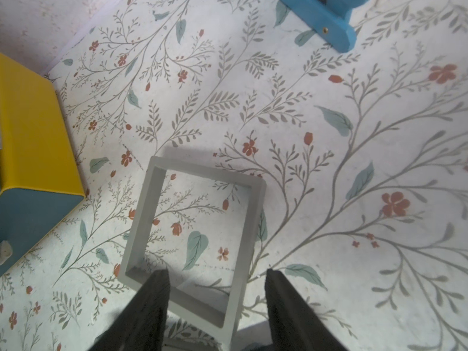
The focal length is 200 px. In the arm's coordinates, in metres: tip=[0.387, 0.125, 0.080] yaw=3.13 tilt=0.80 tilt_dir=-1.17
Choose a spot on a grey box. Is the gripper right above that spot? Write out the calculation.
Grey box: pixel (217, 323)
Spot straight below the gripper: (247, 263)
Gap right in the picture ≈ -0.024 m
Gap up in the picture ≈ -0.041 m
Picture right, in the arm's axes = (cos(yaw), sin(yaw)) = (cos(3.13), sin(3.13)) = (-1.000, 0.012)
Picture up, in the arm's axes = (-sin(yaw), cos(yaw)) = (-0.012, -1.000)
Move = gap right * picture right + gap up * picture up = -0.024 * (-1.000, 0.012) + (-0.041) * (-0.012, -1.000) = (0.024, 0.041) m
New position = tip + move = (0.387, 0.125) + (0.024, 0.041) = (0.411, 0.166) m
Length of the move = sqrt(0.024^2 + 0.041^2) = 0.048 m
Lined up (within 0.02 m)? 0.048 >= 0.02, so no
